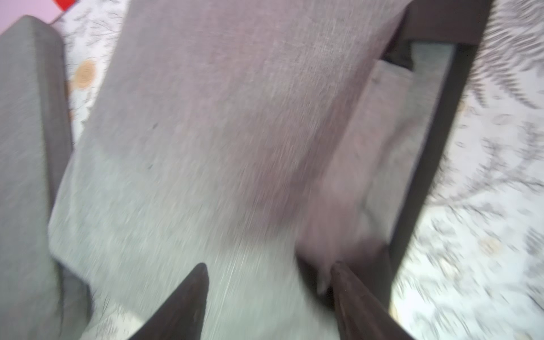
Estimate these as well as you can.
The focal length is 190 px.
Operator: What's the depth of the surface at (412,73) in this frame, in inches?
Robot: 4.7 in.
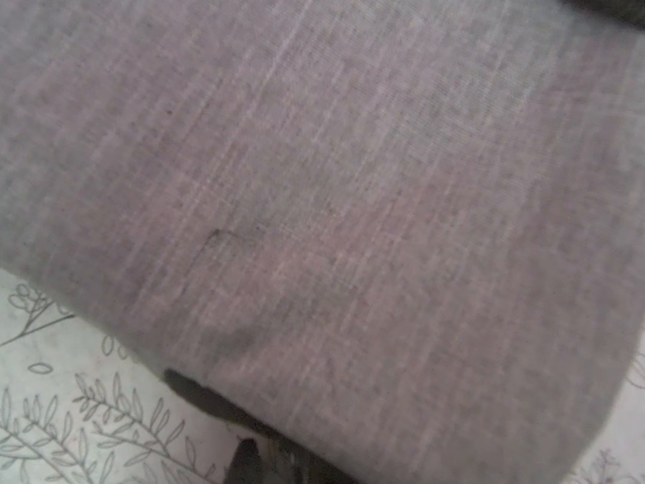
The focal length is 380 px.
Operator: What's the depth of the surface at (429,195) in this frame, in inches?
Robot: 3.2 in.
